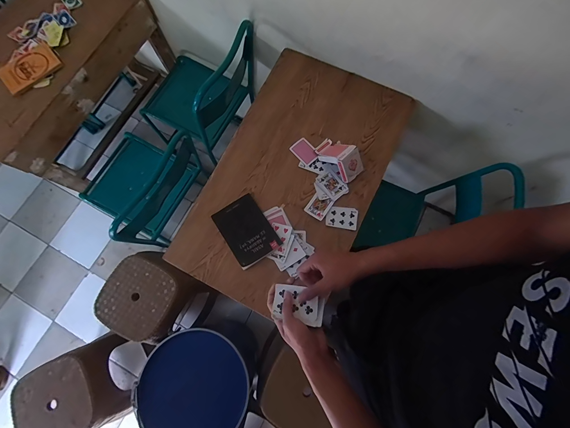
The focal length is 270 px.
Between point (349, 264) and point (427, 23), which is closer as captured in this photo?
point (349, 264)

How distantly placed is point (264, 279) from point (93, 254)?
4.154 ft

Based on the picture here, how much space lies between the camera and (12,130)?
2.873 feet

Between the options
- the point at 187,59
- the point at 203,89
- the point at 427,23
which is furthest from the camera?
the point at 187,59

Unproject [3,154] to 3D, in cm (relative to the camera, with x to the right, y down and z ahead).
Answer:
(-91.7, -19.3, 86.4)

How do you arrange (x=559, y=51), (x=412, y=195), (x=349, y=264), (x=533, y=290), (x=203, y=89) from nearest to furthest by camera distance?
1. (x=533, y=290)
2. (x=349, y=264)
3. (x=559, y=51)
4. (x=203, y=89)
5. (x=412, y=195)

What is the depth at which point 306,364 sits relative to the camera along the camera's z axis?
449 mm

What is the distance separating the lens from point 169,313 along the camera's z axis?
1.001m

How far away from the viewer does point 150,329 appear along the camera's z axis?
37.52 inches

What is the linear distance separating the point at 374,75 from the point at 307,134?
30.8cm

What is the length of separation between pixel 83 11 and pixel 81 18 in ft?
0.101

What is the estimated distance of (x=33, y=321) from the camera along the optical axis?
142.2 cm

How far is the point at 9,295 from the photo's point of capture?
1427 mm

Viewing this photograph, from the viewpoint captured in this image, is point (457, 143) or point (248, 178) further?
point (457, 143)

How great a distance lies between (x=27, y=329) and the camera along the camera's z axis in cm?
140.8

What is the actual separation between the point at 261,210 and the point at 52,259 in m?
1.462

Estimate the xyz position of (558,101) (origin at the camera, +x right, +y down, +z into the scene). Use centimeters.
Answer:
(70.3, -29.0, 68.2)

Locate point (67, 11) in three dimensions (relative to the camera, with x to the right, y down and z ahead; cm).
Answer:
(-80.5, -75.0, 98.1)

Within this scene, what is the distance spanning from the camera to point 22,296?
1423mm

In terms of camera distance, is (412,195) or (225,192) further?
(412,195)

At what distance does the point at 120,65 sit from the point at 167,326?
3.401 ft

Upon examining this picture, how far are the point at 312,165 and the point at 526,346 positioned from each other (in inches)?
26.81

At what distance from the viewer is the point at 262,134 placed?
0.849 metres
